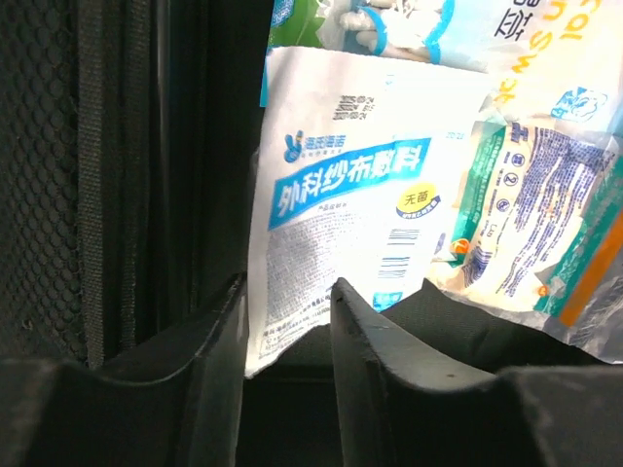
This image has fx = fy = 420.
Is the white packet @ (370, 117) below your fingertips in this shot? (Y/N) N
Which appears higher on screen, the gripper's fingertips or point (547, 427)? the gripper's fingertips
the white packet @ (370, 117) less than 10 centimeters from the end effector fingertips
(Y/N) Y
